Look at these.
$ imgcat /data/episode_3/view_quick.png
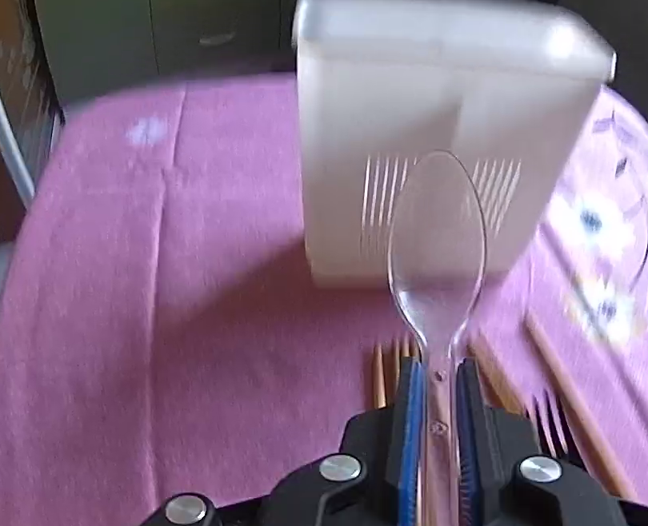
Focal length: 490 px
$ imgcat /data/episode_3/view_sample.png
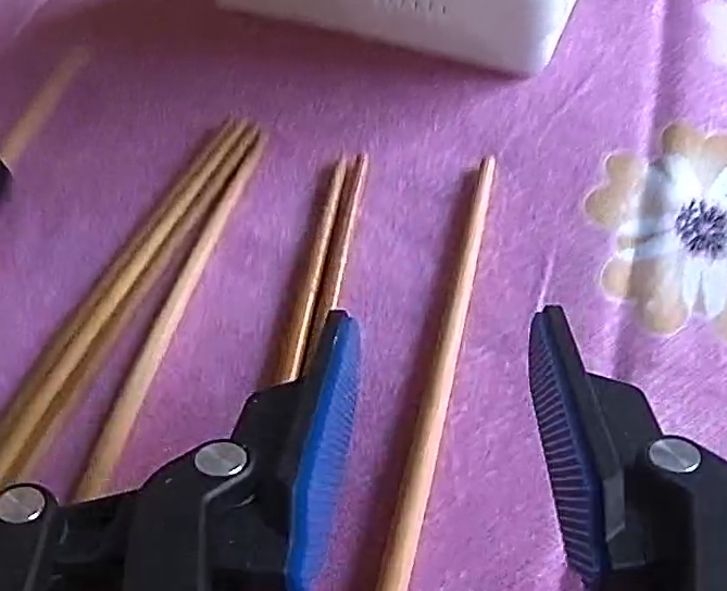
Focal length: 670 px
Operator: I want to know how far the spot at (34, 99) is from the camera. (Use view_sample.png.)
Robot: 239 mm.
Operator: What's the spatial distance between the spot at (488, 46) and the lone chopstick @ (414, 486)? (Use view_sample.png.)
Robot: 125 mm.
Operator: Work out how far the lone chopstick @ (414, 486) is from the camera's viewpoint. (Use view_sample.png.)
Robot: 151 mm.
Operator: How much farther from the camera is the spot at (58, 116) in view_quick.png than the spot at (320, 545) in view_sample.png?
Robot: 1555 mm.
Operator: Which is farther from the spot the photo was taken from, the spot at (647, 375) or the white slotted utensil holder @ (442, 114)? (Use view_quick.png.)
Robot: The spot at (647, 375).
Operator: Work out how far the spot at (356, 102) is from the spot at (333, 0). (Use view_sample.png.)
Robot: 35 mm.
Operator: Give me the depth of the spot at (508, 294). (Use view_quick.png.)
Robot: 298 mm.
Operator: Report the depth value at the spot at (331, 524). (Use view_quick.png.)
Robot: 73 mm.
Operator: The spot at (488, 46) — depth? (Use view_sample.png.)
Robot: 185 mm.
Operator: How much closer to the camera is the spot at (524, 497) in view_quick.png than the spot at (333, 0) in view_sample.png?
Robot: 127 mm.
